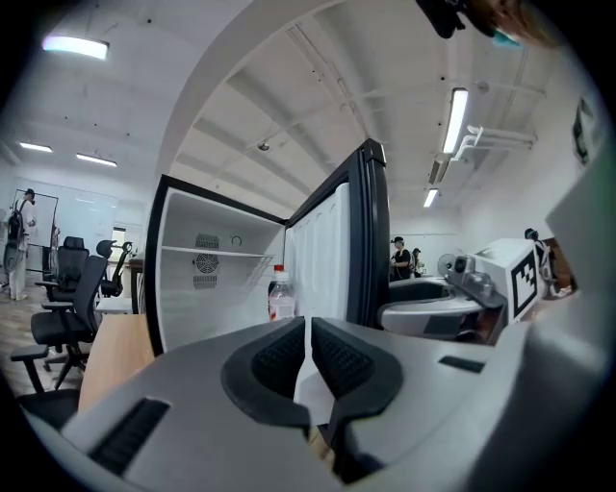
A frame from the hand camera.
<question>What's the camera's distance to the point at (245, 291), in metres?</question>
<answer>Roughly 0.594 metres</answer>
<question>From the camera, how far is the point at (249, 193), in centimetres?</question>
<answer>Roughly 519.4 centimetres</answer>
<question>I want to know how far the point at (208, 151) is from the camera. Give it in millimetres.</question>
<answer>Roughly 2994 millimetres</answer>
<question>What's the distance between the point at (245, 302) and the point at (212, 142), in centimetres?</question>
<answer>Roughly 405.6 centimetres</answer>
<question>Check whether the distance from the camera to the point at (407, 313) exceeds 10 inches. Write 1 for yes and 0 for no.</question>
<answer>0</answer>
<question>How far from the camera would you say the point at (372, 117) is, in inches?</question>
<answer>Roughly 74.6 inches</answer>
